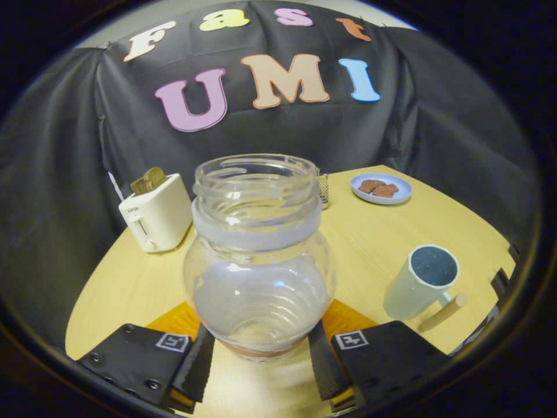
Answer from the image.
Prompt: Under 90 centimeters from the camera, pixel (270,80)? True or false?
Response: True

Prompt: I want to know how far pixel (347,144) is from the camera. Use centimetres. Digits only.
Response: 79.3

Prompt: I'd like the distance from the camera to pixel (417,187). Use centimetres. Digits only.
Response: 54.6

